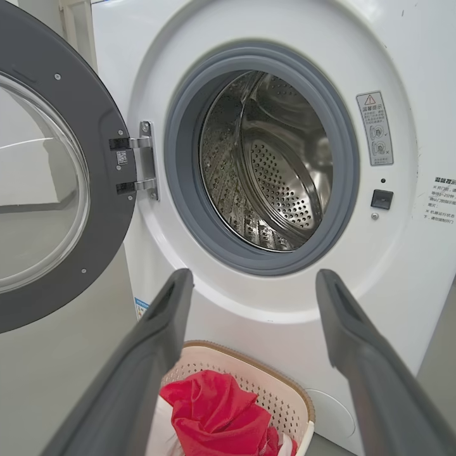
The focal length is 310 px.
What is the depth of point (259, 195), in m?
0.914
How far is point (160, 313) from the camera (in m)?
0.089
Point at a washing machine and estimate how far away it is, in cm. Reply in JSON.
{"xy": [268, 151], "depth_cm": 85.2}
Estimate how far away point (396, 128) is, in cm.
34.3
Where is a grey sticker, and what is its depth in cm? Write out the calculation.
Pixel: (369, 100)
Opposite edges: (368, 93), (383, 164)
Apparent size = sqrt((383 - 368)^2 + (164 - 93)^2) = 73 px
True size: about 8.1 cm
Depth = focal length * true size / apparent size = 310 * 8.1 / 73 = 34.4 cm
